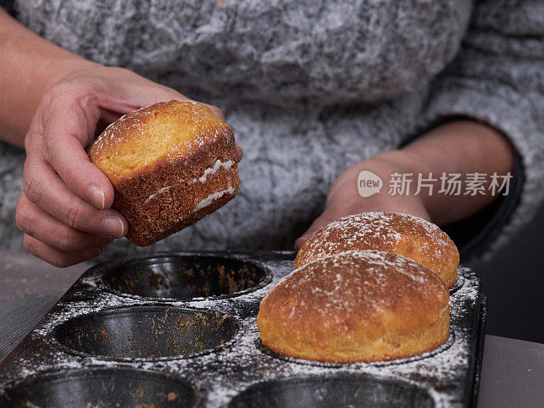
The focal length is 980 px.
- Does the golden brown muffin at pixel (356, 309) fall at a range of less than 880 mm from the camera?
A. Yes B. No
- A.
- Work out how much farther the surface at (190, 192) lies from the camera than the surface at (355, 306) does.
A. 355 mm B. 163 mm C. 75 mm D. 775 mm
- C.
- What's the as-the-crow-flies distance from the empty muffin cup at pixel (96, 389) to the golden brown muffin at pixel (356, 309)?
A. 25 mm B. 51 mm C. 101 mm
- C.
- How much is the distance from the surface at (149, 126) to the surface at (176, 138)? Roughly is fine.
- 13 mm
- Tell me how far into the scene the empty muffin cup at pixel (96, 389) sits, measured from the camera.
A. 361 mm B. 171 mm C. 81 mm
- A.
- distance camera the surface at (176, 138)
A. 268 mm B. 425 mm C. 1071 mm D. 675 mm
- B.
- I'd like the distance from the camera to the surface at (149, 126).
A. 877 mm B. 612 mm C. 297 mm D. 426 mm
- D.
